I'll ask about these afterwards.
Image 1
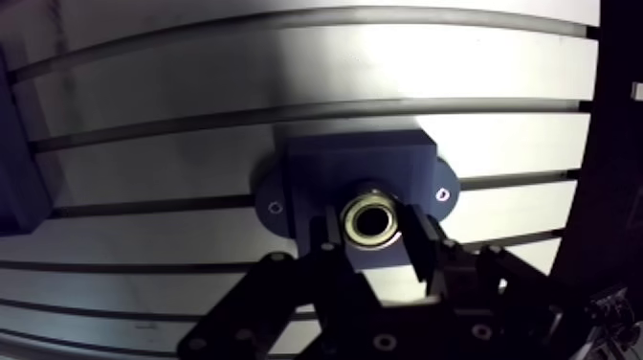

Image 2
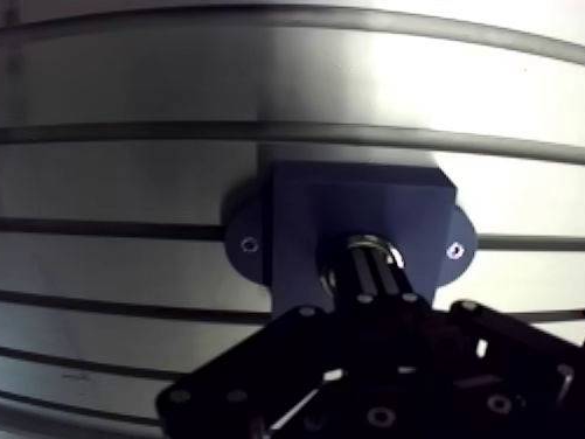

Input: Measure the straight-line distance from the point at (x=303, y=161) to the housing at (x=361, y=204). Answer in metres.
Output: Straight line: 0.032 m.
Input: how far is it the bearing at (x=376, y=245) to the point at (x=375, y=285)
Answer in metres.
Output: approx 0.031 m
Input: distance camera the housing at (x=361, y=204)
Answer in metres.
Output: Somewhere near 0.178 m.
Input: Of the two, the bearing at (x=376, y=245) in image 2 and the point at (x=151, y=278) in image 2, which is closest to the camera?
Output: The bearing at (x=376, y=245) in image 2 is closer to the camera.
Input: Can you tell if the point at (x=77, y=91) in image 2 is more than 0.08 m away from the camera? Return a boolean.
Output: true
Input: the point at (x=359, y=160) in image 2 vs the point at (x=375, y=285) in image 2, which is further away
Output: My answer is the point at (x=359, y=160) in image 2.
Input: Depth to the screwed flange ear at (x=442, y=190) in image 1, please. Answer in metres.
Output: Approximately 0.202 m.
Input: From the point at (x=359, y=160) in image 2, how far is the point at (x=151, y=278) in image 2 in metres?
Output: Somewhere around 0.119 m.
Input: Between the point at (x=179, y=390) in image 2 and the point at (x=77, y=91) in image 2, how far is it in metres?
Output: Around 0.146 m.
